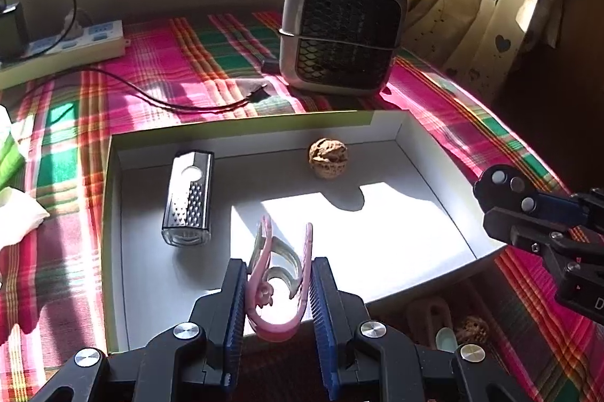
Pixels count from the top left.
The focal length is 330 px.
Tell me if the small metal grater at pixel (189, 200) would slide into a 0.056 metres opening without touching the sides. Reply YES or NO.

YES

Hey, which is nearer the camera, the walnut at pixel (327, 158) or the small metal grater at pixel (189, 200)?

Closer: the small metal grater

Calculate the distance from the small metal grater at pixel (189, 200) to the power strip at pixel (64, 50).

That's roughly 0.287 metres.

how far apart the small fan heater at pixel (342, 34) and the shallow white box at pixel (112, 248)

Just about 0.255 metres.

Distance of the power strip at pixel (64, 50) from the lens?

I'd say 0.306 metres.

